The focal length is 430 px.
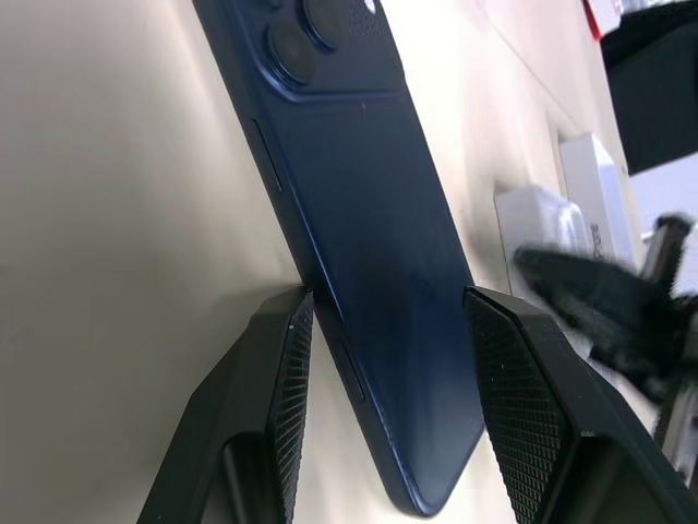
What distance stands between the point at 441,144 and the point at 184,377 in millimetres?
139

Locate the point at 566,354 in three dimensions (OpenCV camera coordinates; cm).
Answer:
(3.4, 1.4, 6.8)

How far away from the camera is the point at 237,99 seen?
0.097m

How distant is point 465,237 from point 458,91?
7.5 centimetres

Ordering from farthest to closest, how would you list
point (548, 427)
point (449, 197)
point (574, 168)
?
point (574, 168)
point (449, 197)
point (548, 427)

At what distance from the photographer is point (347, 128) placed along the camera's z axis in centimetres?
11.9

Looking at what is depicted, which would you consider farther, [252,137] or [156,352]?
[252,137]

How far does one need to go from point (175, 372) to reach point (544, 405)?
6.2 centimetres

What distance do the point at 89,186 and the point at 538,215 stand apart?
188mm

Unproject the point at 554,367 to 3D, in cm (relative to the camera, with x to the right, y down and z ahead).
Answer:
(3.1, 1.6, 6.6)

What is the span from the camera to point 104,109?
0.076 metres

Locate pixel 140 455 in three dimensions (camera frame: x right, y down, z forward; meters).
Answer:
(-0.035, 0.032, 0.071)

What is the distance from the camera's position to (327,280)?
0.104 metres

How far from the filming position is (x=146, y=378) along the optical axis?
0.073 m

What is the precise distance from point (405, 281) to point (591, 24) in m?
0.693

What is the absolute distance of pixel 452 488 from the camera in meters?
0.125

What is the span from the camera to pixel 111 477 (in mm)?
67

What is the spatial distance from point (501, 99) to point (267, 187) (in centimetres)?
19.9

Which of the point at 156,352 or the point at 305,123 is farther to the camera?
the point at 305,123

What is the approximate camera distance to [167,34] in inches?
3.57

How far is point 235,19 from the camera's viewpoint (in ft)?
0.305

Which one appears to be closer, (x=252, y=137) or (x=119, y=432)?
(x=119, y=432)

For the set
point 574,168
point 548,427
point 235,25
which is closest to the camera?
point 548,427
